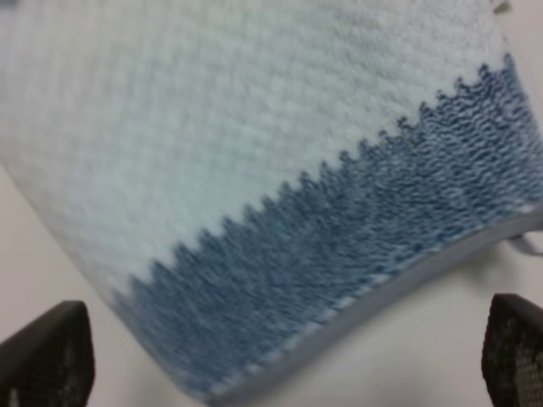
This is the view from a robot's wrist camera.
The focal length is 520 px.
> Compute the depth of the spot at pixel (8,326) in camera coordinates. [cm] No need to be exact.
Approximately 20 centimeters.
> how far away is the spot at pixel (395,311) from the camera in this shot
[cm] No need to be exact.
Approximately 22 centimeters.
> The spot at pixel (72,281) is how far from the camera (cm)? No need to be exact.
Approximately 20 centimeters.
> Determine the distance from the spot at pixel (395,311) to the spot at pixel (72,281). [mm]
Approximately 131 millimeters.
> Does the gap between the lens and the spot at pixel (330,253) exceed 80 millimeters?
Yes.
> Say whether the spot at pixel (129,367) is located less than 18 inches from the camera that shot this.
Yes.
